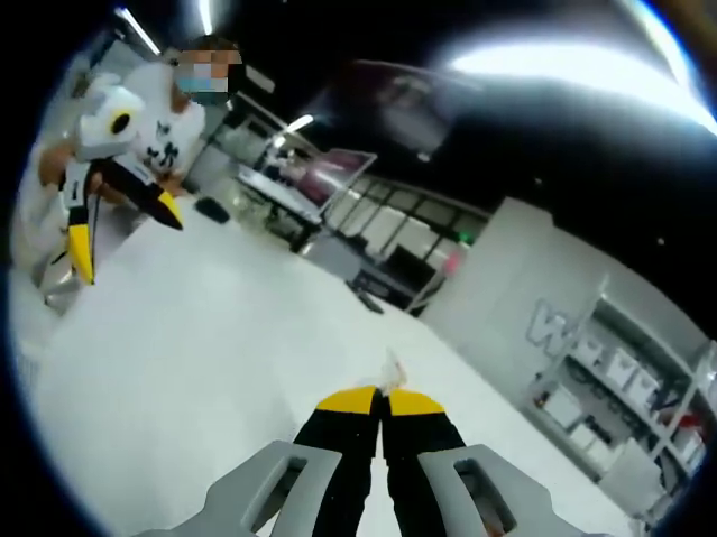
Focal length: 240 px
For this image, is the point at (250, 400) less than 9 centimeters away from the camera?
No.

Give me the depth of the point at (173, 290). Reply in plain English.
The estimated depth of the point at (173, 290) from the camera is 21.7 centimeters.

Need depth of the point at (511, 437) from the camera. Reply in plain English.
The point at (511, 437) appears at a camera distance of 40.8 centimeters.

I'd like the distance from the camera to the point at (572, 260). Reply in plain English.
The camera sees the point at (572, 260) at a depth of 192.2 centimeters.

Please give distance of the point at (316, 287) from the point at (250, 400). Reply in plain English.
A string stretched from the point at (316, 287) to the point at (250, 400) would measure 42.6 centimeters.

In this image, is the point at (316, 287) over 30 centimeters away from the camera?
Yes.

